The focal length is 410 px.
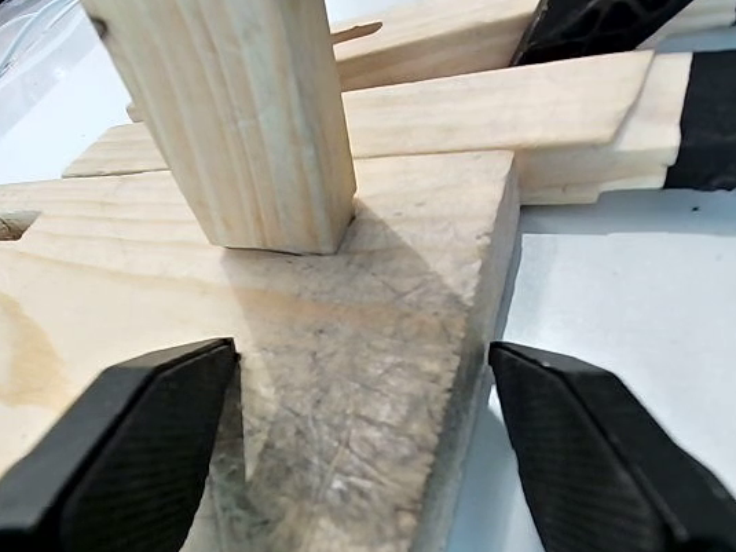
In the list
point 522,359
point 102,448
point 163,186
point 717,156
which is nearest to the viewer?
point 102,448

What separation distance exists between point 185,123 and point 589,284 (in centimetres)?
11.1

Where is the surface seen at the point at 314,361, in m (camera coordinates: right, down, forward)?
(-0.012, 0.019, 0.091)

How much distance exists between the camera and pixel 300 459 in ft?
0.26

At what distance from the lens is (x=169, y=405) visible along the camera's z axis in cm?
6.8

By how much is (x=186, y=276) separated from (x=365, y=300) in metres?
0.06

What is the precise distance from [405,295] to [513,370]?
2.8cm

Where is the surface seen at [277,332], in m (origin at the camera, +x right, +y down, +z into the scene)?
(-0.022, 0.014, 0.100)

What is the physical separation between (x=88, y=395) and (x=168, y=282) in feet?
0.22

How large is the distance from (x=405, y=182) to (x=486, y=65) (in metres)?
0.07

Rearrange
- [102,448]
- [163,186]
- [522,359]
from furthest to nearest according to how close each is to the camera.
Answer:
[163,186] → [522,359] → [102,448]

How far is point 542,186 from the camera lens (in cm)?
12.8

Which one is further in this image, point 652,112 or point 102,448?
point 652,112

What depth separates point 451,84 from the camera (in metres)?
0.14

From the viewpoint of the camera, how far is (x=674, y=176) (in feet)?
0.37

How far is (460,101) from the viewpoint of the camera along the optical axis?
0.13 meters

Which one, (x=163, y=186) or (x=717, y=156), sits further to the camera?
(x=163, y=186)

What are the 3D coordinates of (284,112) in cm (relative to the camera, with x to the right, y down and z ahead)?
(-1.7, -3.3, 9.0)

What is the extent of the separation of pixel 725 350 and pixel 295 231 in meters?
0.10

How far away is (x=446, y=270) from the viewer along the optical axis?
9.5 centimetres

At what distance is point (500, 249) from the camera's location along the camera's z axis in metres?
0.11

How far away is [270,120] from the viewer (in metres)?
0.09

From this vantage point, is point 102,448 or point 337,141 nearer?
point 102,448
